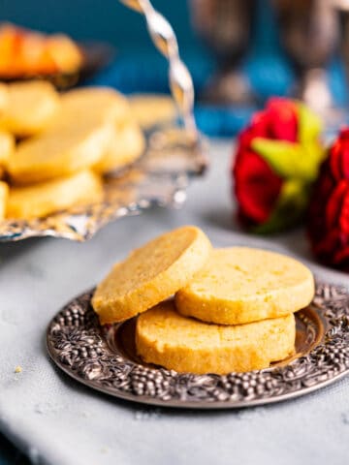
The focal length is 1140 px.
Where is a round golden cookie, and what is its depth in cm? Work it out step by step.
Position in the image: (211, 342)
Opposite edges: (136, 338), (293, 346)
Apparent span = sqrt((293 - 136)^2 + (346 - 338)^2) = 157 px
Physical span: about 4.8 cm
Distance = focal length * physical span / apparent span = 1140 * 4.8 / 157 = 34.9 cm
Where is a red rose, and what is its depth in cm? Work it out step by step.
Position in the image: (255, 167)
Opposite edges: (245, 222), (278, 98)
Apparent span = sqrt((278 - 245)^2 + (222 - 98)^2) = 128 px
Physical span: about 5.5 cm
Distance = focal length * physical span / apparent span = 1140 * 5.5 / 128 = 49.0 cm
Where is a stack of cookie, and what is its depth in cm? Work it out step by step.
Position in the image: (206, 303)
Opposite edges: (94, 294), (305, 305)
Apparent span = sqrt((305 - 94)^2 + (305 - 294)^2) = 211 px
Physical span: about 6.6 cm
Distance = focal length * physical span / apparent span = 1140 * 6.6 / 211 = 35.7 cm
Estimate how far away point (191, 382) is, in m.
0.333
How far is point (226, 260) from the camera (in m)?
0.383
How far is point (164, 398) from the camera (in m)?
0.328
